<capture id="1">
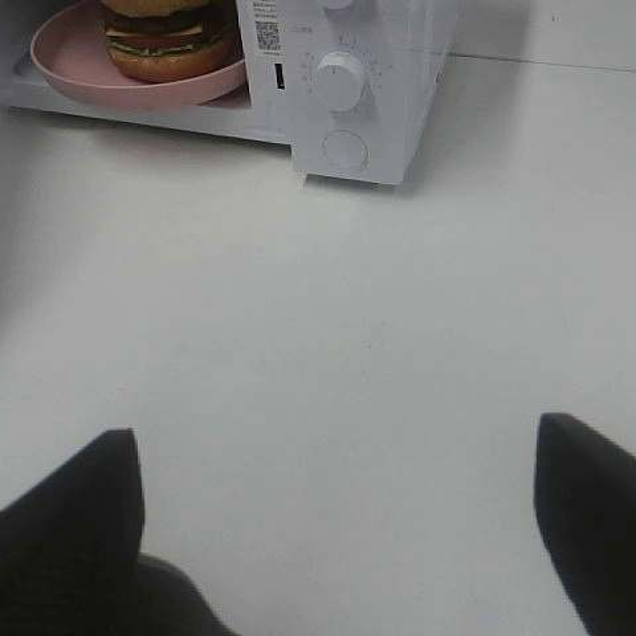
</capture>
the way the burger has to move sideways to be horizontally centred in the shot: right.
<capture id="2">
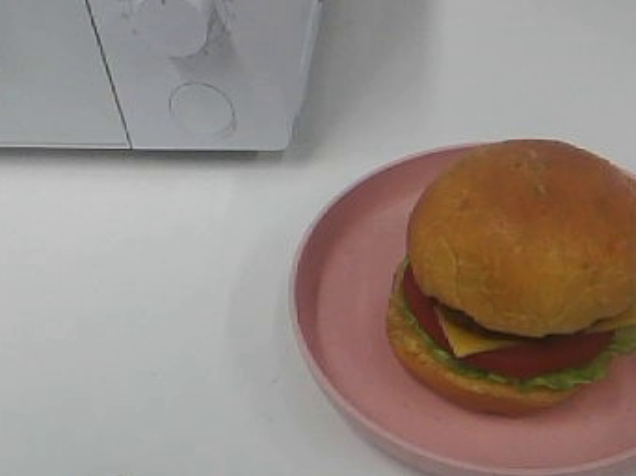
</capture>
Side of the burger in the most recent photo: right.
